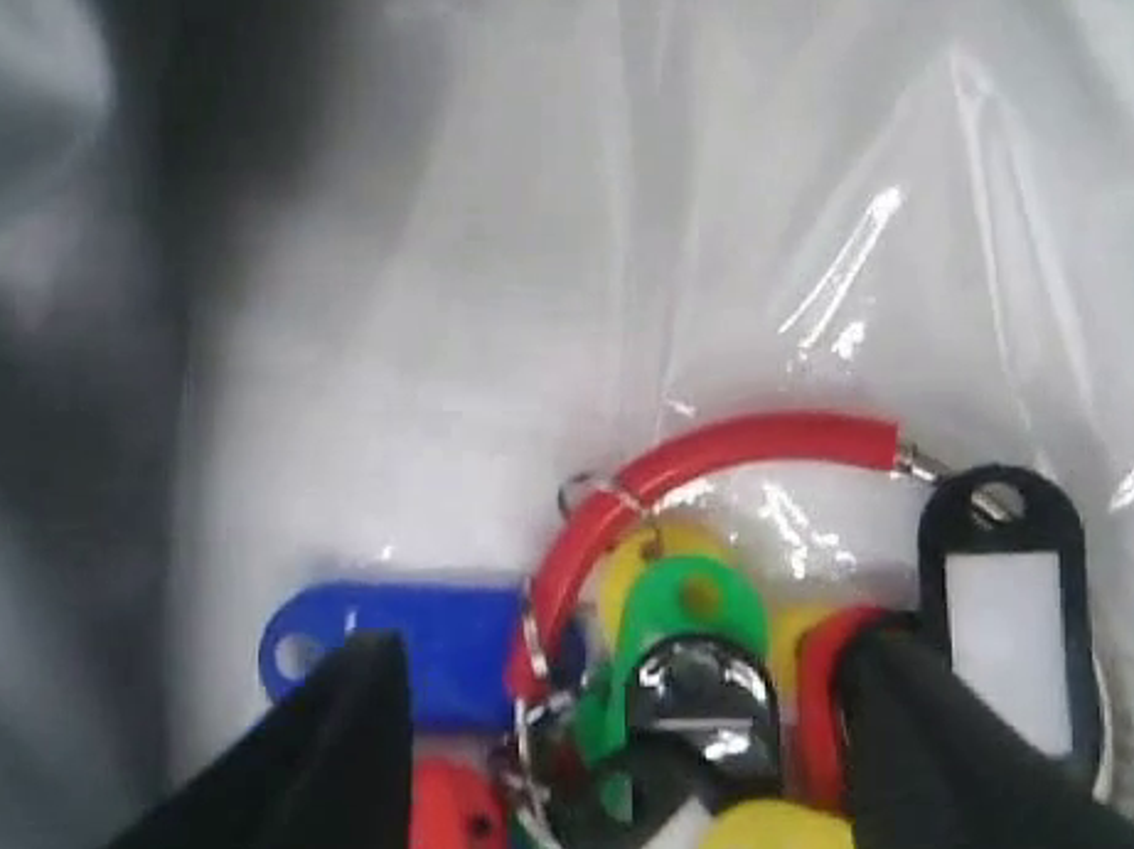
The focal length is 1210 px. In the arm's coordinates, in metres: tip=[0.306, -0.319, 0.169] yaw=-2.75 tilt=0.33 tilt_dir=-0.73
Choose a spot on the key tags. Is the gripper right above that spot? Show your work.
Key tags: pixel (694, 650)
Spot straight below the gripper: (676, 606)
Gap right in the image ≈ 0.002 m
Gap up in the image ≈ -0.005 m
Image right, in the arm's axes = (cos(yaw), sin(yaw)) = (cos(-2.75), sin(-2.75)) = (-0.924, -0.382)
Image up, in the arm's axes = (-sin(yaw), cos(yaw)) = (0.382, -0.924)
Move = gap right × image right + gap up × image up = 0.002 × (-0.924, -0.382) + (-0.005) × (0.382, -0.924) = (-0.004, 0.004) m
Target = tip + move = (0.306, -0.319) + (-0.004, 0.004) = (0.302, -0.315) m
Distance to move = √((-0.004)² + 0.004²) = 0.006 m
Lined up (within 0.02 m)? 0.006 < 0.02, so yes
